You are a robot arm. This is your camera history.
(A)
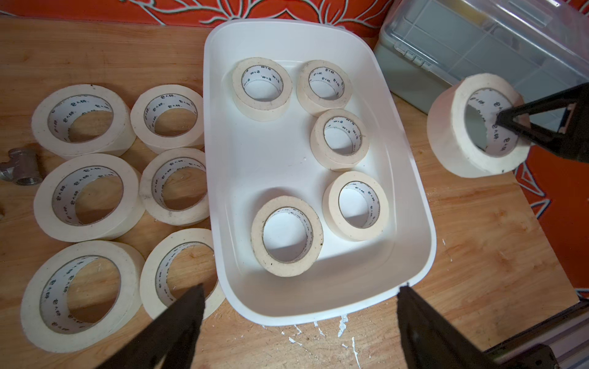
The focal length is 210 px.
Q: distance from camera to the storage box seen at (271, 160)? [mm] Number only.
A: 394
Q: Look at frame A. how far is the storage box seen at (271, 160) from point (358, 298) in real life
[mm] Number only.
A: 254
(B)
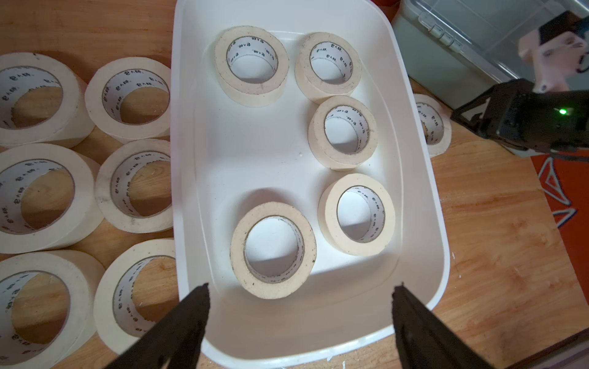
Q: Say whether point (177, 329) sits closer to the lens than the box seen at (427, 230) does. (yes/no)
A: yes
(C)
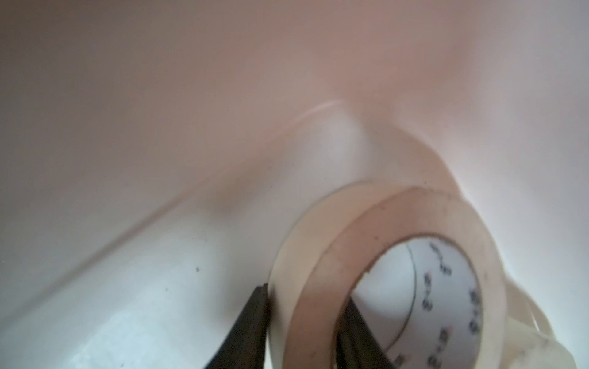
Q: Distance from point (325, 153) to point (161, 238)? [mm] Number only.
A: 82
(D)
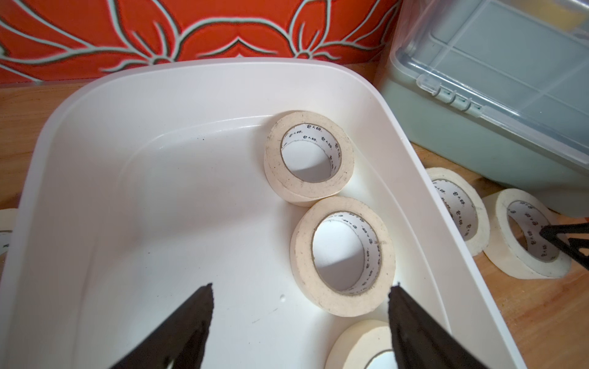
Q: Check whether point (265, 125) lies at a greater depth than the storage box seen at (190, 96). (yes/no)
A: yes
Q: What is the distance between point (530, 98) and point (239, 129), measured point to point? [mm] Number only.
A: 333
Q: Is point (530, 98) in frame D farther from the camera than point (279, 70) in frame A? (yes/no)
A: no
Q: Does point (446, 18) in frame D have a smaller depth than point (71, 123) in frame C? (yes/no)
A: no
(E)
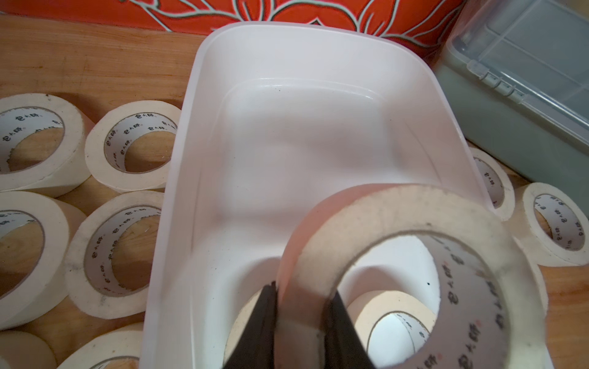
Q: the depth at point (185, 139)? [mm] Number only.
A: 196
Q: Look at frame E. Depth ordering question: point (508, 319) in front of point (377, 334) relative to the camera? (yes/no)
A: yes
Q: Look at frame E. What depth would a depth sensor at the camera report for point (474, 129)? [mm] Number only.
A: 336
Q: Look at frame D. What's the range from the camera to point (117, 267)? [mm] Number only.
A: 200
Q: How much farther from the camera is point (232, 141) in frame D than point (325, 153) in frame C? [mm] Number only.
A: 173
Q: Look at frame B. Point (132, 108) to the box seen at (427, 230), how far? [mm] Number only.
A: 467
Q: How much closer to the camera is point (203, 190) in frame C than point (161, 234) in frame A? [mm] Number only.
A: 232
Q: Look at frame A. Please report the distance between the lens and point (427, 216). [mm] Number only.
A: 329
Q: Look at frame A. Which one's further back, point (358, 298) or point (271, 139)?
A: point (271, 139)
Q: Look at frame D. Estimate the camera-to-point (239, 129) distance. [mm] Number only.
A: 288
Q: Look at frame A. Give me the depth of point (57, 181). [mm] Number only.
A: 282
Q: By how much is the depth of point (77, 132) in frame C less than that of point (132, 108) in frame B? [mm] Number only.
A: 234
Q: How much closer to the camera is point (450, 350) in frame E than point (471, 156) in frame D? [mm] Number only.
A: 207
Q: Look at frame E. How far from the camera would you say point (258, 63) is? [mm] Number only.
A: 313
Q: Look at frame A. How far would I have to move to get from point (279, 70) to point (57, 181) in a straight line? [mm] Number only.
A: 384
